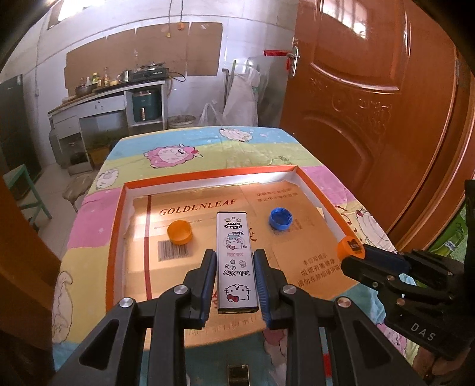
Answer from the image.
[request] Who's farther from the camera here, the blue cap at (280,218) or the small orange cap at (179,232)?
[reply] It would be the blue cap.
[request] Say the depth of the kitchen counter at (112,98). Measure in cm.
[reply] Somewhere near 101.7 cm.
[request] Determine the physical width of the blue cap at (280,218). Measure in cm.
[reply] Something like 3.2 cm.
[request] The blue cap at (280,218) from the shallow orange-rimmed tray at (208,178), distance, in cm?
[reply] Roughly 12.7 cm.
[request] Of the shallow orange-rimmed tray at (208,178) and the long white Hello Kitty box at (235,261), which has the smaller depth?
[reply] Pretty sure it's the long white Hello Kitty box.
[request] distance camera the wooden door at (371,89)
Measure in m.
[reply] Approximately 0.384 m.
